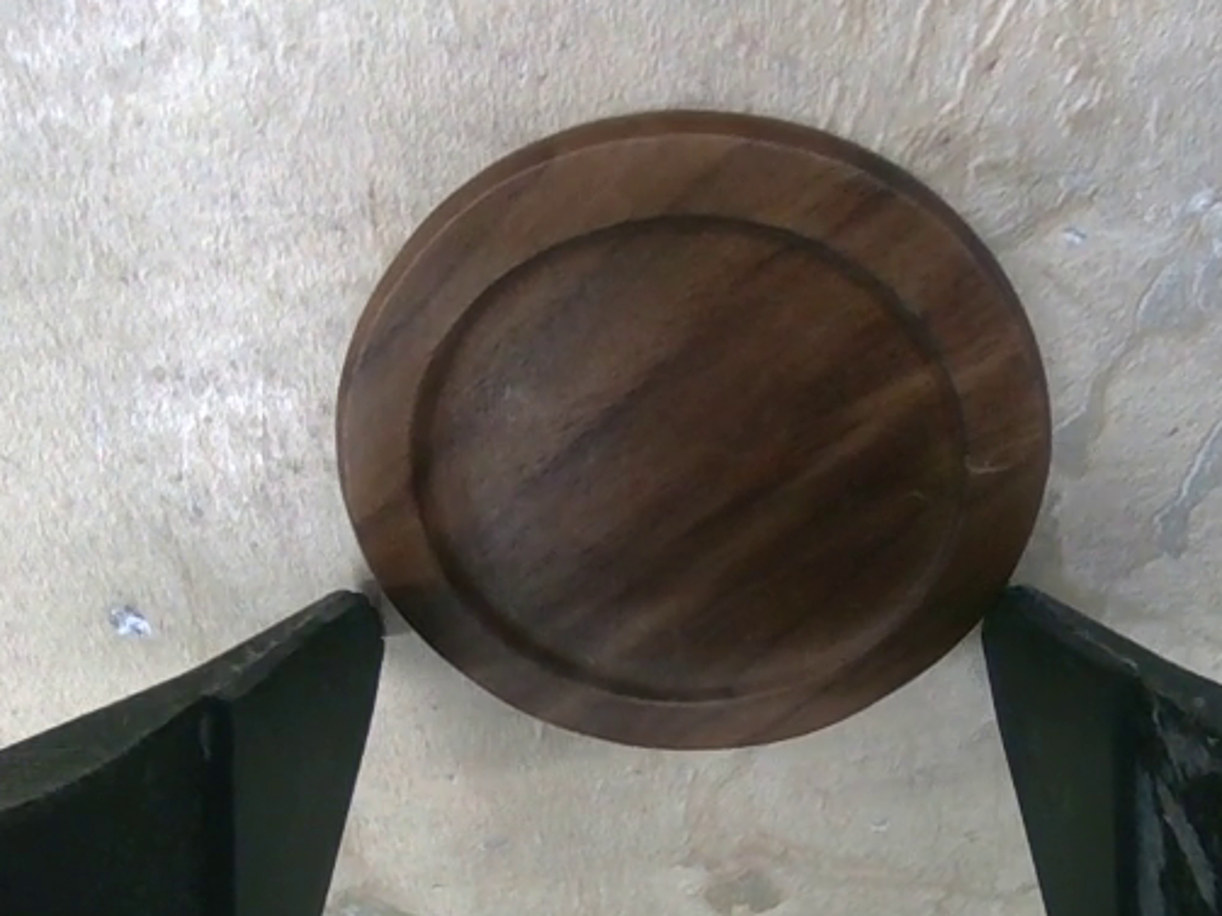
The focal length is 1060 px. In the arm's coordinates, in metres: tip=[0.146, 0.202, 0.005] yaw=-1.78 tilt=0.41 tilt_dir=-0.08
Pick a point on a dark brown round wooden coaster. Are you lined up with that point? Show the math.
Dark brown round wooden coaster: pixel (698, 428)
Spot straight below the gripper: (681, 608)
Offset right in the picture: about 0.003 m
Offset up in the picture: about 0.030 m
Picture right, in the arm's axes = (cos(yaw), sin(yaw)) = (cos(-1.78), sin(-1.78)) = (-0.208, -0.978)
Picture up, in the arm's axes = (-sin(yaw), cos(yaw)) = (0.978, -0.208)
Move = offset right * picture right + offset up * picture up = 0.003 * (-0.208, -0.978) + 0.030 * (0.978, -0.208) = (0.029, -0.009) m
Goal = tip + move = (0.146, 0.202) + (0.029, -0.009) = (0.175, 0.193) m
Distance to move = sqrt(0.029^2 + (-0.009)^2) = 0.030 m
Lined up (within 0.02 m)? 0.030 >= 0.02, so no
